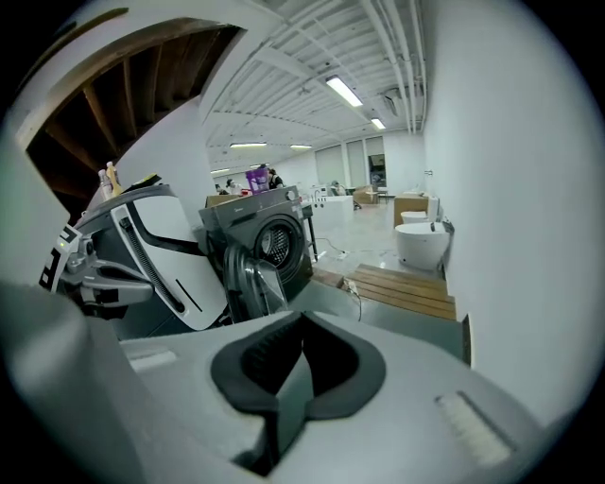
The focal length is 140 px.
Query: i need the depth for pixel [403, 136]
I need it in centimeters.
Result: Measured from the camera, pixel [403, 136] is 340.8 centimeters away.
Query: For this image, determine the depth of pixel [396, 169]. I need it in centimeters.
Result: Seen from the camera, pixel [396, 169] lies at a depth of 396.1 centimeters.
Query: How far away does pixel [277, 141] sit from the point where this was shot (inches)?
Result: The depth of pixel [277, 141] is 174.5 inches.
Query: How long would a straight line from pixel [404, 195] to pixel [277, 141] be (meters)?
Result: Measured point to point, pixel [404, 195] and pixel [277, 141] are 4.459 meters apart.
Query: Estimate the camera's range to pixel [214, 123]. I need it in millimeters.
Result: Pixel [214, 123] has a depth from the camera of 2296 millimeters.
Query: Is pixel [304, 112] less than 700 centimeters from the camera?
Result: Yep
